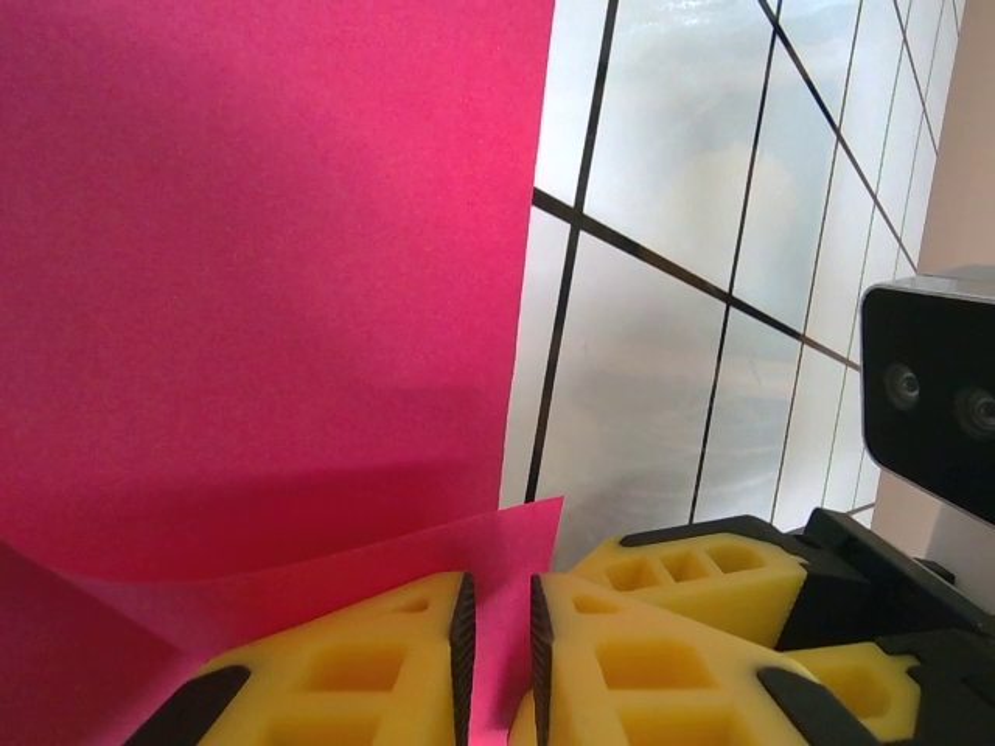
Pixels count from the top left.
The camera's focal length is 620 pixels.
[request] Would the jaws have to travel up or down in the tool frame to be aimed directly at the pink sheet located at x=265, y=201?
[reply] Up
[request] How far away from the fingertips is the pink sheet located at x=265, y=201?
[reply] Around 0.069 meters
